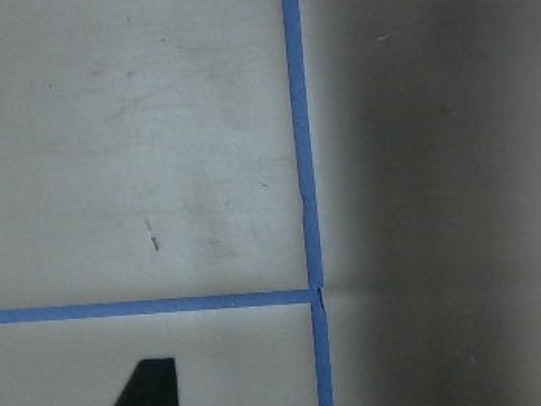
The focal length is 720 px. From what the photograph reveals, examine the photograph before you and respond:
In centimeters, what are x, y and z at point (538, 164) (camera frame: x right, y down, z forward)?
(16.5, -2.4, 43.1)

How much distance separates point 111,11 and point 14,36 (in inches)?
2.39

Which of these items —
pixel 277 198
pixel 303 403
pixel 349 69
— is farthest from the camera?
pixel 303 403

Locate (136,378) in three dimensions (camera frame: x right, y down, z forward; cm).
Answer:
(-2.5, 3.3, 14.3)

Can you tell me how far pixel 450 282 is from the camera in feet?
1.521

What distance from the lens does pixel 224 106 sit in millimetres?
437

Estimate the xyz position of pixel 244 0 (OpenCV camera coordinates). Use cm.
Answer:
(-1.5, -11.8, 41.4)

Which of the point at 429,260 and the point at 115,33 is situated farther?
the point at 429,260

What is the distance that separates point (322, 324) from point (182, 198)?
0.408 feet

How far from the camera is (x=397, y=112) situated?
16.86 inches

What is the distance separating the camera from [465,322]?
0.473 m

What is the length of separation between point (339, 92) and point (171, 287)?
0.170m

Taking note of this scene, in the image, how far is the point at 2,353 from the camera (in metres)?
0.512

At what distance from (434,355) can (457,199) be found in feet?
0.362

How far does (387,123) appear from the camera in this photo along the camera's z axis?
1.415ft

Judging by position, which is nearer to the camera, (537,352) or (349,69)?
(349,69)

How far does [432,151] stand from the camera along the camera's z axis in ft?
1.426

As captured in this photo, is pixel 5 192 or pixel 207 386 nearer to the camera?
pixel 5 192

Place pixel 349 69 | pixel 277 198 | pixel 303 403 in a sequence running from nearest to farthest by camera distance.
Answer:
pixel 349 69
pixel 277 198
pixel 303 403

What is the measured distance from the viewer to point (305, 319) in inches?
18.98

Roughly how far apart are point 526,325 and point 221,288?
0.201 m

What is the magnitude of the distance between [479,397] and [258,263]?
17.7cm

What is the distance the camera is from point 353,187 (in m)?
0.448
